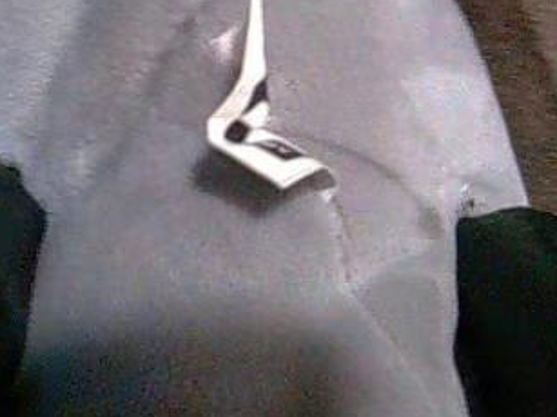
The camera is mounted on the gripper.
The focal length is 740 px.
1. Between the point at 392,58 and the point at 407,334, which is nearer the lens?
point at 407,334
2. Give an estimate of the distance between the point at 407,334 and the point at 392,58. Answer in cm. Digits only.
3.9
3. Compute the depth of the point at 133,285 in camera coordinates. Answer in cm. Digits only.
8.1
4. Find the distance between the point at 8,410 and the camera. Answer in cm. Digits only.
7.4
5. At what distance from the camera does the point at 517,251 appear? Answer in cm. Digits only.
8.1
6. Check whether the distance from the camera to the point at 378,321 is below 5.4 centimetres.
no
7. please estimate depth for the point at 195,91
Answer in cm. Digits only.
9.3
